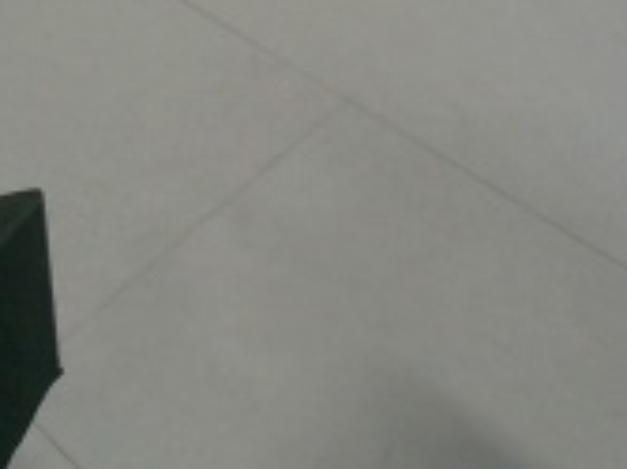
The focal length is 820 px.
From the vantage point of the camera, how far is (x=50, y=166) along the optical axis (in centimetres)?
17.1

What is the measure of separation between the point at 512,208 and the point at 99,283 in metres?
0.08

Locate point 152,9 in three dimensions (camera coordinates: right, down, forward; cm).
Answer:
(-4.0, -5.6, 20.0)

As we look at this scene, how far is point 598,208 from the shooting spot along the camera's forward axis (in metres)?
0.17

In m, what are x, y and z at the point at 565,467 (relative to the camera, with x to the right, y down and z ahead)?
(0.041, 0.037, 0.135)

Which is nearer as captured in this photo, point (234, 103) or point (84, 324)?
point (84, 324)

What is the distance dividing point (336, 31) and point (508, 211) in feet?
0.21

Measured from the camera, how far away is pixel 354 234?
0.16 metres

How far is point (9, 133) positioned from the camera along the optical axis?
177 millimetres

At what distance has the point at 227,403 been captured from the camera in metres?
0.14

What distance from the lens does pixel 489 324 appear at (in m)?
0.15

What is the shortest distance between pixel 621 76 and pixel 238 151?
0.293 feet

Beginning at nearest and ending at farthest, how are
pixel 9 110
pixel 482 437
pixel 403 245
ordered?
pixel 482 437, pixel 403 245, pixel 9 110

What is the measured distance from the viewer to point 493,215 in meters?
0.16

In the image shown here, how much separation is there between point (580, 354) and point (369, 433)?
0.04 m

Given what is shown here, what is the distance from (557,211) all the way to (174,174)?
79 millimetres

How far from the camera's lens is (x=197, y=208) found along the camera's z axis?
16.5 centimetres

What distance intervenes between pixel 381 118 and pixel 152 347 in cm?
7.1

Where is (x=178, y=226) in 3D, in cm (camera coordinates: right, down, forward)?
(-2.7, -0.2, 16.2)

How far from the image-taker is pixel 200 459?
5.33 inches

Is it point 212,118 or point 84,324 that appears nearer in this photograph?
point 84,324

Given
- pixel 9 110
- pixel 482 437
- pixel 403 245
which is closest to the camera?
pixel 482 437

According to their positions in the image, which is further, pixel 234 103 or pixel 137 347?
pixel 234 103
